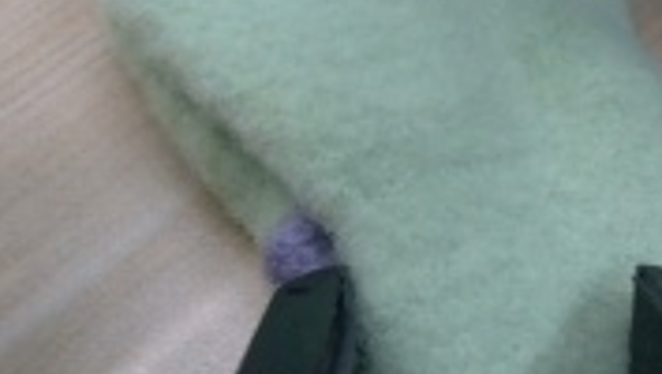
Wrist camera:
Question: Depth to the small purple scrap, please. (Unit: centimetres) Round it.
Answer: 10 cm

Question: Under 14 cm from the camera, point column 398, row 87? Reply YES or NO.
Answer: YES

